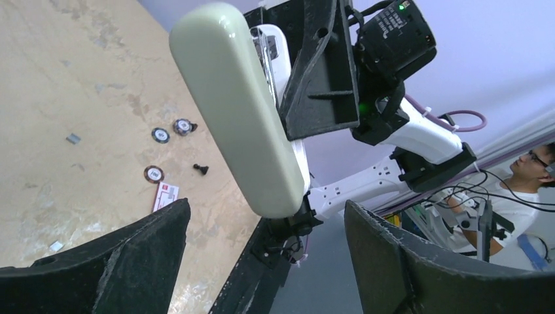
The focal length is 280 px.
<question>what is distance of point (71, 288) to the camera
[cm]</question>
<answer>approx. 6.2 centimetres</answer>
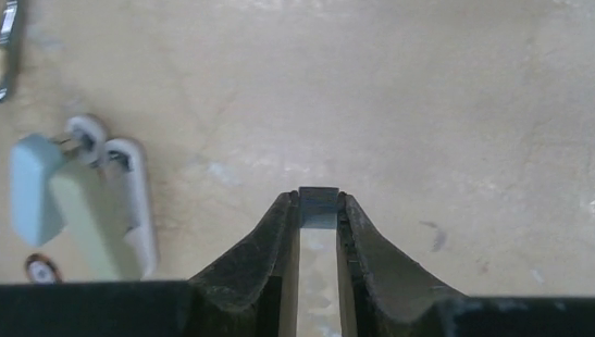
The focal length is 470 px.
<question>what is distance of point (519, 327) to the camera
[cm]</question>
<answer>approx. 3.2 centimetres</answer>
